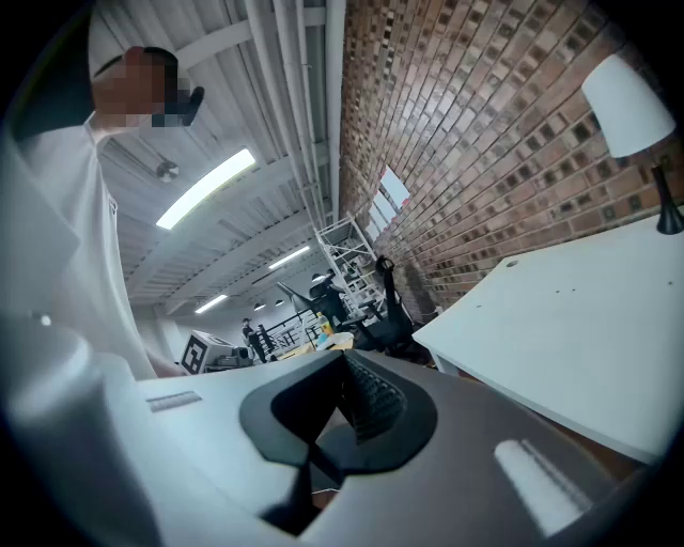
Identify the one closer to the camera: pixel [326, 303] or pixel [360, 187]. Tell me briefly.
Pixel [360, 187], I think.
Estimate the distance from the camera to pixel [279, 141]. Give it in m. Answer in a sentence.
I'd estimate 1.68 meters.
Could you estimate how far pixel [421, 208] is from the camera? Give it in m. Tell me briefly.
Depth: 1.00 meters.
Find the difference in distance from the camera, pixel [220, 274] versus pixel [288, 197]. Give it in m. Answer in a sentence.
Pixel [220, 274] is 0.62 meters farther back.
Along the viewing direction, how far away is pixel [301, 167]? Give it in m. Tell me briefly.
2.09 meters.
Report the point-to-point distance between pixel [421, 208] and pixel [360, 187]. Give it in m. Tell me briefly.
0.97 meters or so.
